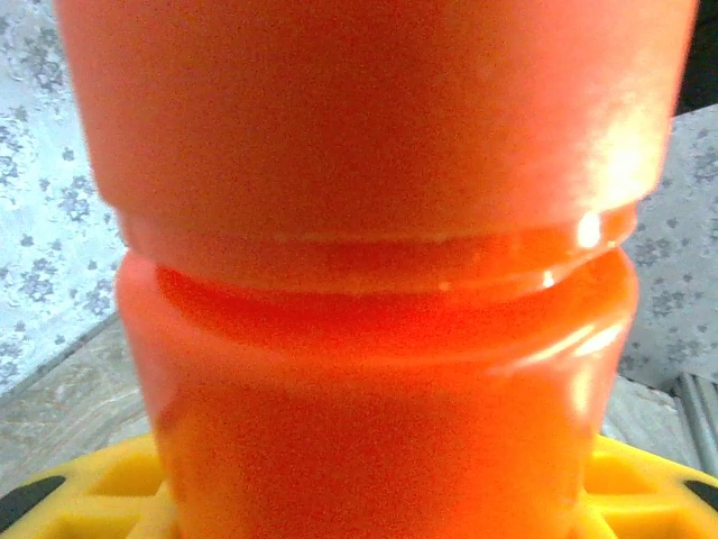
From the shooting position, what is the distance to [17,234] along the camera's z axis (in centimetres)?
38.9

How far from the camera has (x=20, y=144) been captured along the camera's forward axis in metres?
0.36

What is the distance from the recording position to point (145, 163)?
0.151 feet

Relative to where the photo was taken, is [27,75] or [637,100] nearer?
[637,100]

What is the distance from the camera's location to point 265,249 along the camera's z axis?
4.6 cm

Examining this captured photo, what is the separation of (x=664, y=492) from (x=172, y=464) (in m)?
0.07

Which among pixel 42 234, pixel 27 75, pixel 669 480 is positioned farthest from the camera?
pixel 42 234

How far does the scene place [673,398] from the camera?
63.8cm

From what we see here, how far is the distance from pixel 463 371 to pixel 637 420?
2.126 ft

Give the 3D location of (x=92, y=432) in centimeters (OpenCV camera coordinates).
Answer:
(-26.1, 15.6, 41.7)

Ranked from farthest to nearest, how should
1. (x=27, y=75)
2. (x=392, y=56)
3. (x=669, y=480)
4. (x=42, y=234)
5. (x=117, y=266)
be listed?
(x=117, y=266), (x=42, y=234), (x=27, y=75), (x=669, y=480), (x=392, y=56)

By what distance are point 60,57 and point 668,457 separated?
0.76m

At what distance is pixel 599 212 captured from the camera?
0.168 ft

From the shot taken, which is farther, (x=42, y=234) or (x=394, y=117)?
(x=42, y=234)

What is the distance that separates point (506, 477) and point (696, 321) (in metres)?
0.73

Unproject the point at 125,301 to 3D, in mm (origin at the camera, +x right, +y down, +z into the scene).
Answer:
(-30, 4, 54)

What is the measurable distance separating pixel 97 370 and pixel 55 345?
5.3 centimetres

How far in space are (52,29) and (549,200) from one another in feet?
1.50

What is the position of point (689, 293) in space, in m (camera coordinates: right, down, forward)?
(0.450, 0.032, 0.603)

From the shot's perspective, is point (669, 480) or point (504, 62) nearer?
point (504, 62)

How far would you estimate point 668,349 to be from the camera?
655mm

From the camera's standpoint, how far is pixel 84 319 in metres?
0.50

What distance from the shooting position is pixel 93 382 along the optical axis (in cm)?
45.9
